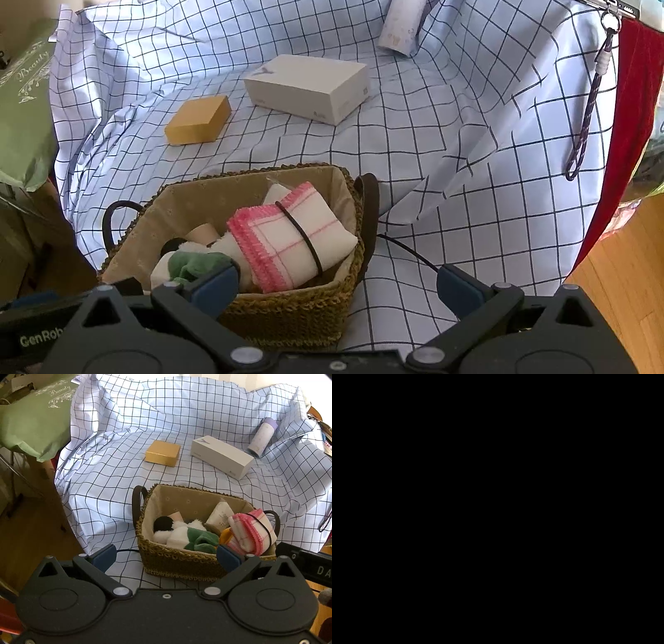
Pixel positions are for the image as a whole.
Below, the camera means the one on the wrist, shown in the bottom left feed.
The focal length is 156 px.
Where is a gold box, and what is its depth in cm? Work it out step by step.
Location: (163, 456)
Edge pixels: (146, 450), (178, 456)
Span in the image = √((178 - 146)² + (456 - 450)²) = 33 px
Actual span ≈ 8.8 cm
Depth = focal length × actual span / span in the image = 156 × 8.8 / 33 = 41.6 cm
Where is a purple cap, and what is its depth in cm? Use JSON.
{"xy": [270, 422], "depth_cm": 44.0}
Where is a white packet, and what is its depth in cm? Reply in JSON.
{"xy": [220, 515], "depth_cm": 30.5}
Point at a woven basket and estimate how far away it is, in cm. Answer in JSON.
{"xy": [178, 563], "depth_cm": 19.5}
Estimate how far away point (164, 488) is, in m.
0.32
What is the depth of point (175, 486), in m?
0.33
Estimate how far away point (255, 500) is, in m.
0.35
